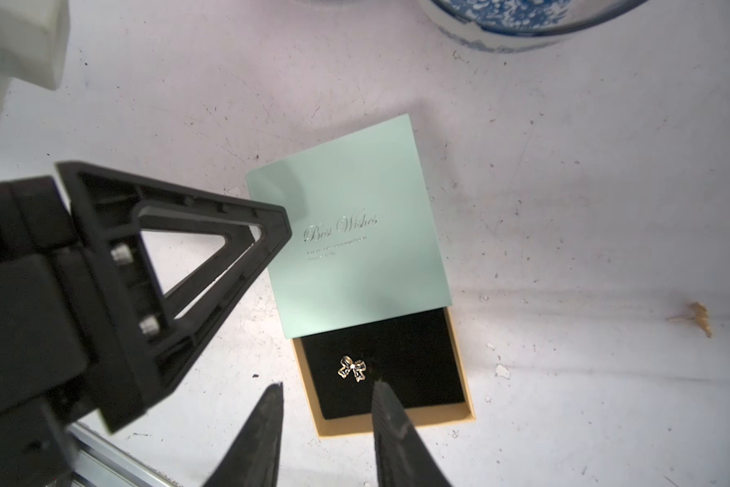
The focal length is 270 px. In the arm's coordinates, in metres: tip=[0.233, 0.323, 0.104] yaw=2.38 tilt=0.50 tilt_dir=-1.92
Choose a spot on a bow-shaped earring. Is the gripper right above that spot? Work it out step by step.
Bow-shaped earring: pixel (357, 365)
Where the gripper would land: (359, 326)
Error right in the picture ≈ -0.001 m
Error up in the picture ≈ -0.024 m
Picture right, in the arm's axes = (cos(yaw), sin(yaw)) = (cos(2.38), sin(2.38)) = (-0.724, 0.690)
Picture up, in the arm's axes = (-sin(yaw), cos(yaw)) = (-0.690, -0.724)
Move = error right × picture right + error up × picture up = -0.001 × (-0.724, 0.690) + (-0.024) × (-0.690, -0.724) = (0.017, 0.017) m
Target = tip + move = (0.233, 0.323) + (0.017, 0.017) = (0.250, 0.340) m
Distance to move = √(0.017² + 0.017²) = 0.024 m
Lined up (within 0.02 m)? 0.024 ≥ 0.02, so no
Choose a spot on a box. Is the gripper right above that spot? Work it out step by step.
Box: pixel (433, 414)
Where the gripper would land: (359, 326)
Error right in the picture ≈ 0.045 m
Error up in the picture ≈ -0.046 m
Picture right, in the arm's axes = (cos(yaw), sin(yaw)) = (cos(2.38), sin(2.38)) = (-0.724, 0.690)
Picture up, in the arm's axes = (-sin(yaw), cos(yaw)) = (-0.690, -0.724)
Move = error right × picture right + error up × picture up = 0.045 × (-0.724, 0.690) + (-0.046) × (-0.690, -0.724) = (-0.001, 0.064) m
Target = tip + move = (0.233, 0.323) + (-0.001, 0.064) = (0.232, 0.387) m
Distance to move = √((-0.001)² + 0.064²) = 0.064 m
Lined up (within 0.02 m)? 0.064 ≥ 0.02, so no
